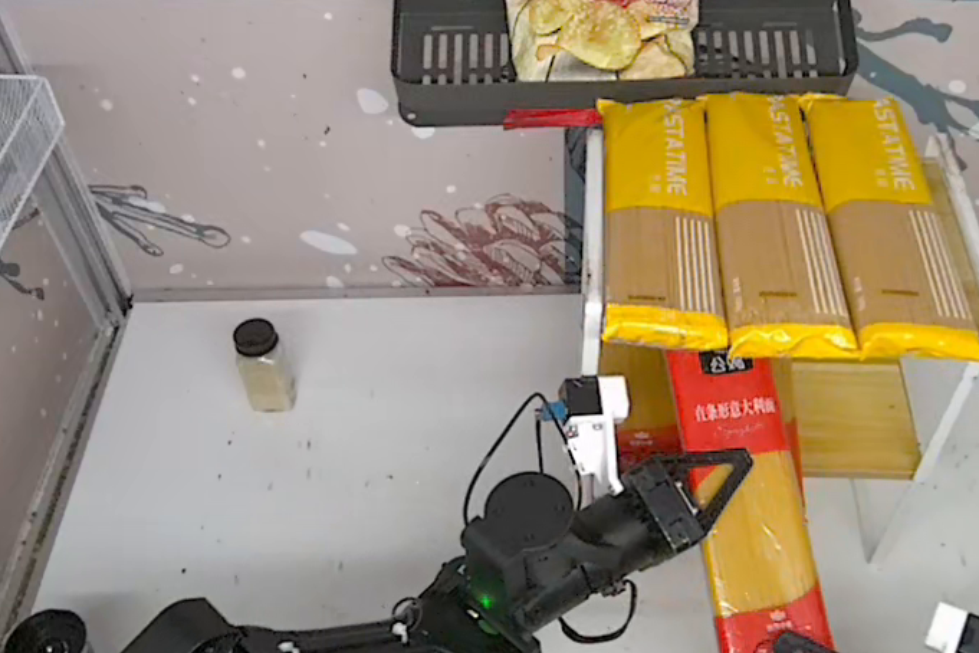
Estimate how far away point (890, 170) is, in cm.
82.4
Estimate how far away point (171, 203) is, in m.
1.189
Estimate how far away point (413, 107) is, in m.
0.939
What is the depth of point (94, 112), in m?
1.086
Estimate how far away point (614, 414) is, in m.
0.759
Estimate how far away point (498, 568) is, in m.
0.633
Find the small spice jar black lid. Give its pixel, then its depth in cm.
(269, 380), 108.9 cm
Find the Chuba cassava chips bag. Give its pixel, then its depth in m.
(588, 5), 0.891 m
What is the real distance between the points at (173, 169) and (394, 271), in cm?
27.2
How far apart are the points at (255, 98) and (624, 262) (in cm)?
53.6
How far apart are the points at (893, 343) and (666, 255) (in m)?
0.172
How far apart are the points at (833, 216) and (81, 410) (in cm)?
87.0
